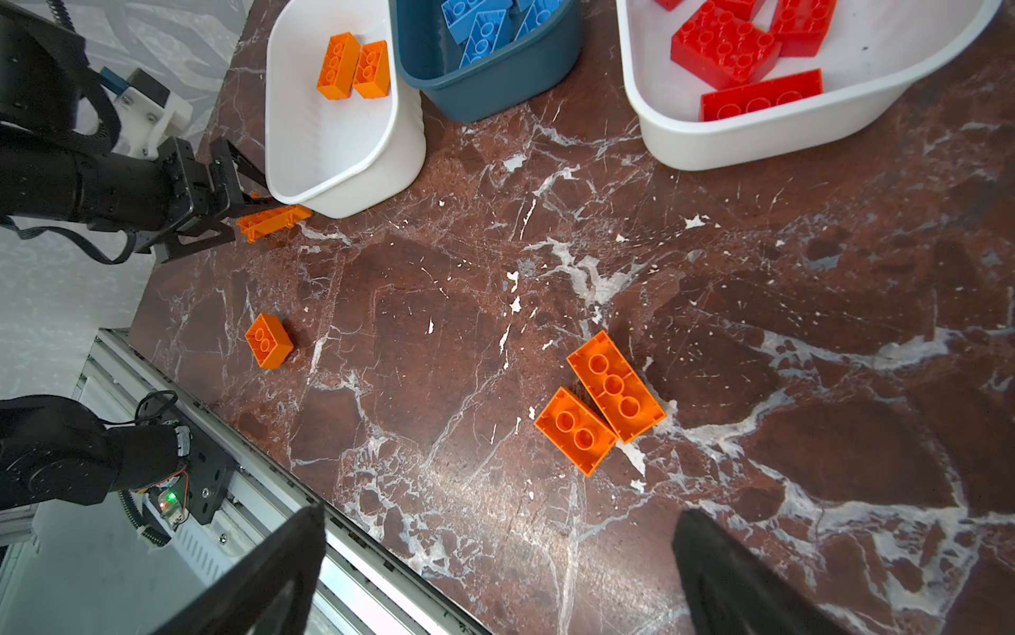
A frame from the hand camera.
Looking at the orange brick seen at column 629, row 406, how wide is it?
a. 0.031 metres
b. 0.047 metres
a
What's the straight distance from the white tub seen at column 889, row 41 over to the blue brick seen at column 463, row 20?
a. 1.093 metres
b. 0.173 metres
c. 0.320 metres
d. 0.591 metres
c
